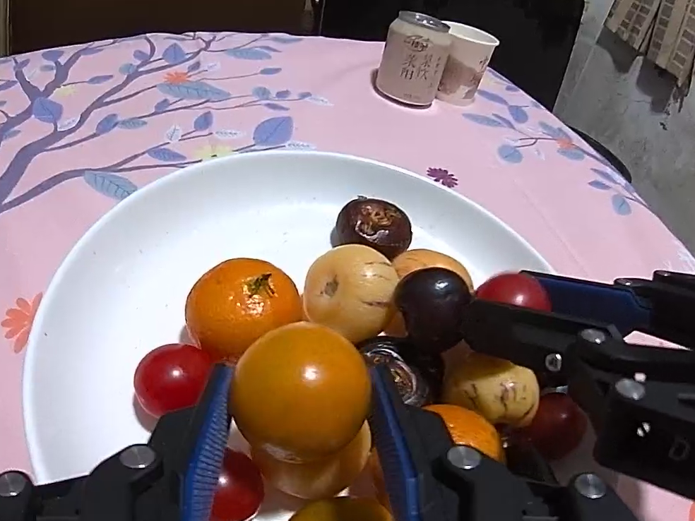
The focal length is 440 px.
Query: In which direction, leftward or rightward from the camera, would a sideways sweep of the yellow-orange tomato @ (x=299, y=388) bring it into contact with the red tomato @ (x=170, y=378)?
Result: Leftward
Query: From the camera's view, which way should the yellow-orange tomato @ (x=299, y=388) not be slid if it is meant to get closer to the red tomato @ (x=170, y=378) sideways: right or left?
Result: Right
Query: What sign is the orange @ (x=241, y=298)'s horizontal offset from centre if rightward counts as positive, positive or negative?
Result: Negative
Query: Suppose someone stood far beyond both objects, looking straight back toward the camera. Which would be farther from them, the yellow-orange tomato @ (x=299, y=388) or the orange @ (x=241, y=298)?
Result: The yellow-orange tomato
